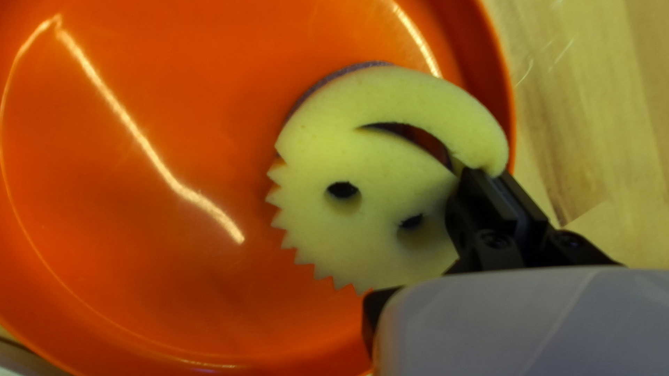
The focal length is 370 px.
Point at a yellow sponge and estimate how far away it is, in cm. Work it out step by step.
Location: (377, 167)
Edge pixels: (325, 277), (432, 75)
Size in pixels = √((432 - 325)² + (277 - 75)²) = 229 px
Physical size ≈ 9.8 cm
Distance = focal length × physical size / size in pixels = 370 × 9.8 / 229 = 15.8 cm
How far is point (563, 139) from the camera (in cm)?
20.9
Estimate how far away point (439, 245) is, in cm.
16.1
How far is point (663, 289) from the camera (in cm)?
7.4
